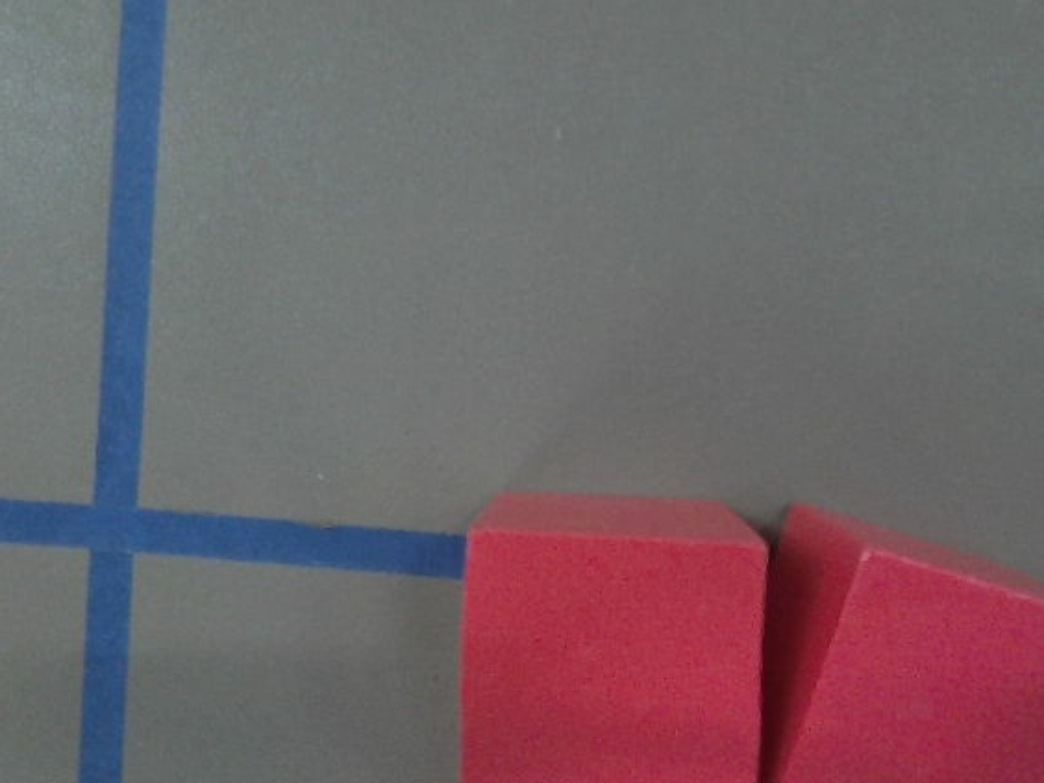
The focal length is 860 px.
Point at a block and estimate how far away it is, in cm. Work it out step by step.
Position in the image: (611, 624)
Opposite edges: (463, 659), (759, 671)
Span in pixels = √((759 − 463)² + (671 − 659)²) = 296 px
Physical span ≈ 4.9 cm
Depth = focal length × physical span ÷ span in pixels = 860 × 4.9 ÷ 296 = 14.2 cm
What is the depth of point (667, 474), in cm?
19.2
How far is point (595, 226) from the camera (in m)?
0.19
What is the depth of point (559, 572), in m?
0.14
